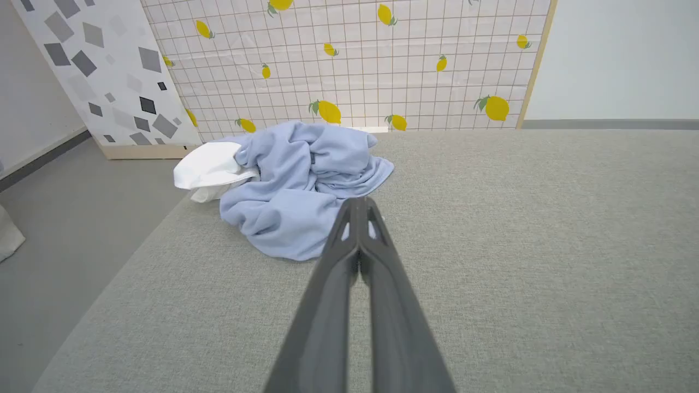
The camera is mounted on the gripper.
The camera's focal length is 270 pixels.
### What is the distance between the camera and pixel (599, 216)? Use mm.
267 mm

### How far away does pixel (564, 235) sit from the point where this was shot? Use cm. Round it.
25 cm

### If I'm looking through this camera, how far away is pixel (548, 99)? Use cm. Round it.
102 cm

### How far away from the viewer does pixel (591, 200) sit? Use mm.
286 mm

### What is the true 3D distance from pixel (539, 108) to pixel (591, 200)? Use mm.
968 mm

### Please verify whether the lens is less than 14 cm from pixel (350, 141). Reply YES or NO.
NO

